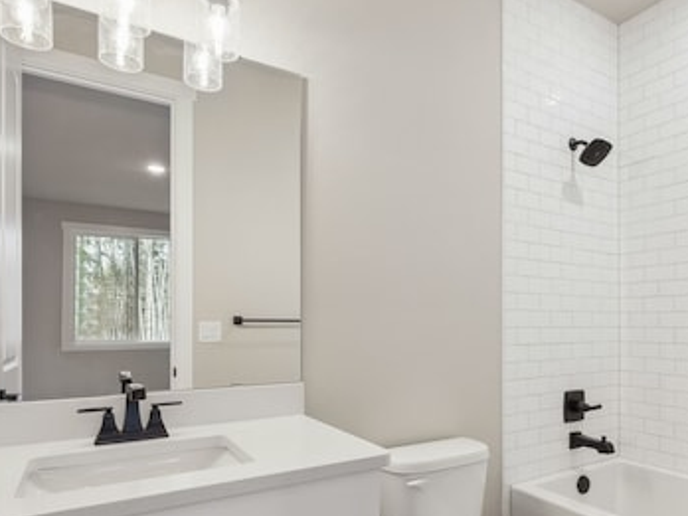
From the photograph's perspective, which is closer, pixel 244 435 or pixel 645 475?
pixel 244 435

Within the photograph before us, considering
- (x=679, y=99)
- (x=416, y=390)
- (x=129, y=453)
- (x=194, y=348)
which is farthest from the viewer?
(x=679, y=99)

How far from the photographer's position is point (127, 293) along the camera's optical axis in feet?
4.95

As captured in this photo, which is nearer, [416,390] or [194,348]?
[194,348]

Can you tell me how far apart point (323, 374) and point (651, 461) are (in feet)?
5.60

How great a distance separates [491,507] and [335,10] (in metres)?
1.95

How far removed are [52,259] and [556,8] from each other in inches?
90.7

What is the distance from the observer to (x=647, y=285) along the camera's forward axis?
7.52 ft

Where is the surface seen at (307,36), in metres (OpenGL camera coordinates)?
(-0.10, 0.71, -1.81)

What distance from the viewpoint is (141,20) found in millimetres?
1509

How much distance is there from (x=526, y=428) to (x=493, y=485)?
293mm

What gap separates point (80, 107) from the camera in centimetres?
152

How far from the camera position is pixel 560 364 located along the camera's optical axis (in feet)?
7.14

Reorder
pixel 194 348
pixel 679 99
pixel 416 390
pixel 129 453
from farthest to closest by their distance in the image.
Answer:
1. pixel 679 99
2. pixel 416 390
3. pixel 194 348
4. pixel 129 453

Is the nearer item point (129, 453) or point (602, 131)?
point (129, 453)

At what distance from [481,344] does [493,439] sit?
1.31 ft

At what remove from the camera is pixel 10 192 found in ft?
4.66

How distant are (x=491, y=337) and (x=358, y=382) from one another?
24.7 inches

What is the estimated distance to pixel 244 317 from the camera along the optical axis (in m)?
1.61

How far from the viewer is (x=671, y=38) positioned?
2.35 meters

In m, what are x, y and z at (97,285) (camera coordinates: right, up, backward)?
(-0.64, -0.09, -1.47)

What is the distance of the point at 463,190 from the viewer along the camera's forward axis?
2.04 m

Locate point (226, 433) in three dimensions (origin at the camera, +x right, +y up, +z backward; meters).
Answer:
(-0.31, -0.48, -1.39)
